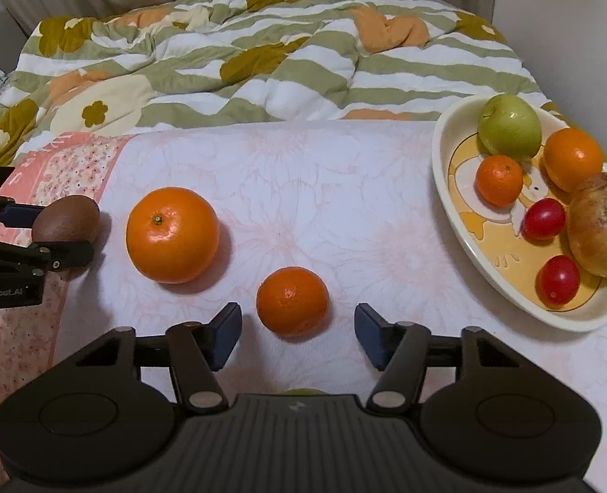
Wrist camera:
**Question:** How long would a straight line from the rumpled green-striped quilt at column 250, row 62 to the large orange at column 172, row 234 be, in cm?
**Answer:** Looks like 55.1 centimetres.

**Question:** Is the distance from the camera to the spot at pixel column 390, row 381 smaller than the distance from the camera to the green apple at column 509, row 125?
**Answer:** Yes.

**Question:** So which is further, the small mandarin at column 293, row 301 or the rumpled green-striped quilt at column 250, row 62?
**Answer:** The rumpled green-striped quilt is further away.

